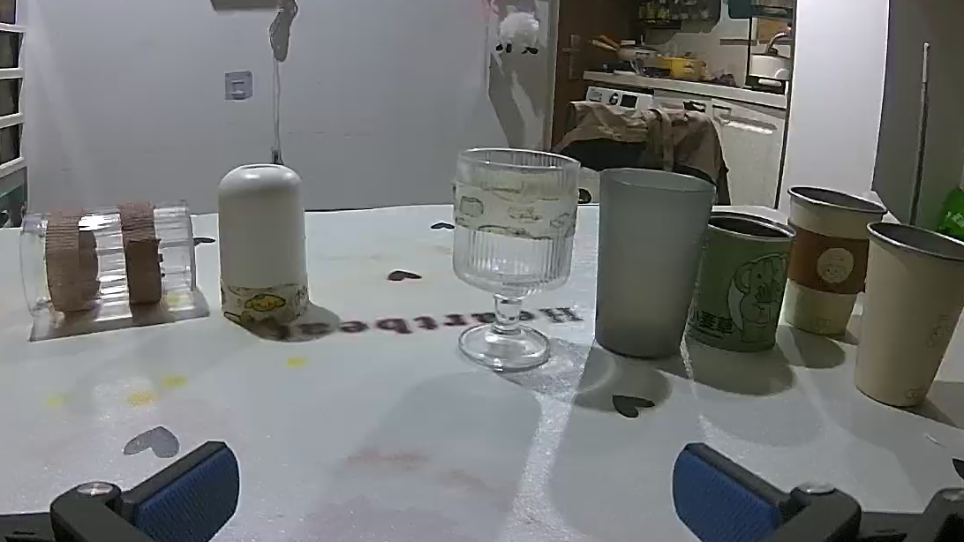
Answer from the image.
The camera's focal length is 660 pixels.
Give me the width of the grey tumbler, please.
Options: 43 millimetres | 29 millimetres | 20 millimetres | 64 millimetres

64 millimetres

